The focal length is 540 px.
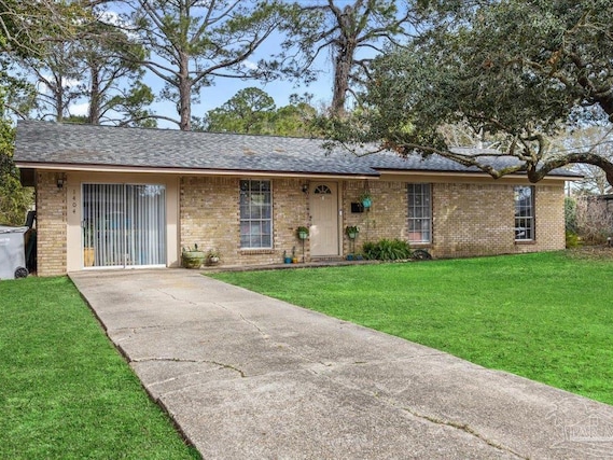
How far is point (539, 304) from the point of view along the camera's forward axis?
301 inches

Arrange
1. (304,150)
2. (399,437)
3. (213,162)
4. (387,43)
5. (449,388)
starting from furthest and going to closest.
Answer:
(387,43) → (304,150) → (213,162) → (449,388) → (399,437)

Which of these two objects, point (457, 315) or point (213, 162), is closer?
point (457, 315)

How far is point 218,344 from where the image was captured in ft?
16.5

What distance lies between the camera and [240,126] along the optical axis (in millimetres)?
28374

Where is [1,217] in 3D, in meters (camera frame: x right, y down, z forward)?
(-11.63, -0.49, 20.58)

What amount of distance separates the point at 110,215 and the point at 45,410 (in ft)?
32.1

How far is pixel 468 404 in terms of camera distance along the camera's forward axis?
337 centimetres

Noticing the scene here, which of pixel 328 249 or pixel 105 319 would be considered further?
pixel 328 249

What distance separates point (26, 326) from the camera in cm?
614

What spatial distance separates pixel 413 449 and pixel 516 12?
30.4 feet

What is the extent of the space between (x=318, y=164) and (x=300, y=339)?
10.3 metres

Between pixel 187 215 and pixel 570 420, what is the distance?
36.7 feet

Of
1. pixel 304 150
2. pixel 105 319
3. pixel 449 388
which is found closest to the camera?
pixel 449 388

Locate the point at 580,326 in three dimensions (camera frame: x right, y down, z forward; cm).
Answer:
(301, 107, 597)

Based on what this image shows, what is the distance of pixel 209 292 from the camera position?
875 centimetres

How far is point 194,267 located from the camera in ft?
42.7

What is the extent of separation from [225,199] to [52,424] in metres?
10.7

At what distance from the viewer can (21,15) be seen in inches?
448

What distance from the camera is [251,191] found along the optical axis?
14157 mm

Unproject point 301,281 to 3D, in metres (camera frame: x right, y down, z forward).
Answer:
(-0.10, 1.00, 10.45)

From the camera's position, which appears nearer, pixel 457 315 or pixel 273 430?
pixel 273 430

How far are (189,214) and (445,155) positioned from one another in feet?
22.0
